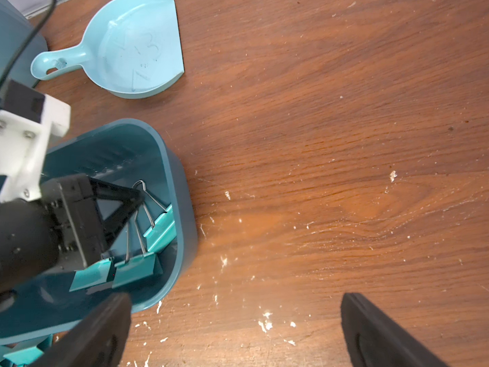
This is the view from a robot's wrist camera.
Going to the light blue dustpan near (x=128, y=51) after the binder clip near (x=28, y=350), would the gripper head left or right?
right
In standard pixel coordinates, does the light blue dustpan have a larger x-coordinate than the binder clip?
yes
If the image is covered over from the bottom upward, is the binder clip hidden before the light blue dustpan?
yes
